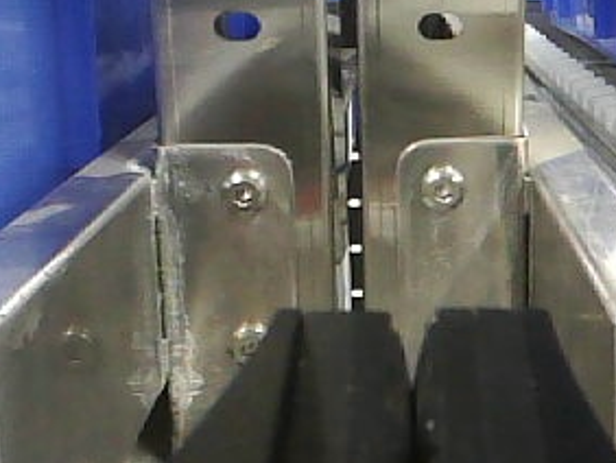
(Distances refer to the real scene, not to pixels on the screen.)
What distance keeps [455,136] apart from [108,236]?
0.10 metres

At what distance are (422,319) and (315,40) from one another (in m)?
0.09

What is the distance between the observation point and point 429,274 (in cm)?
31.4

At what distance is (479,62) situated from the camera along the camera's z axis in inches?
11.77

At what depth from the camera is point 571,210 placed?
0.860 feet

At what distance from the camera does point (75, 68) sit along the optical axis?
0.34 m

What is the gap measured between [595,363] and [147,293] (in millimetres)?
138

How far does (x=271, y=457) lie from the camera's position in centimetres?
8.7

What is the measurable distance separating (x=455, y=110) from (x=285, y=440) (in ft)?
0.73

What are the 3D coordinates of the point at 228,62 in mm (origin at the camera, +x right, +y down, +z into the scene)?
(-22, -46, 292)

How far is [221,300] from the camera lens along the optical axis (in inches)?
12.35

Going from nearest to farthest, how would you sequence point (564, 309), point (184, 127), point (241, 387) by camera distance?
point (241, 387)
point (564, 309)
point (184, 127)

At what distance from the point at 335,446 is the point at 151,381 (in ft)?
0.73

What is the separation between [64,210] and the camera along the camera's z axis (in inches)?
10.59

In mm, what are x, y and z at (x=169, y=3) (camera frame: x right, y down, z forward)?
(-37, -61, 285)

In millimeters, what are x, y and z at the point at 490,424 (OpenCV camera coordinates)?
(14, 15, 87)

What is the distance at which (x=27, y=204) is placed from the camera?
1.011 ft

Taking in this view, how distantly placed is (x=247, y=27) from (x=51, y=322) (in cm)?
10.2

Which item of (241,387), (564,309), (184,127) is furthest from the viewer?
(184,127)

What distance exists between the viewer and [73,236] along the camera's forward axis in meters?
0.25

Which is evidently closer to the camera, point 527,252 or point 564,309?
point 564,309
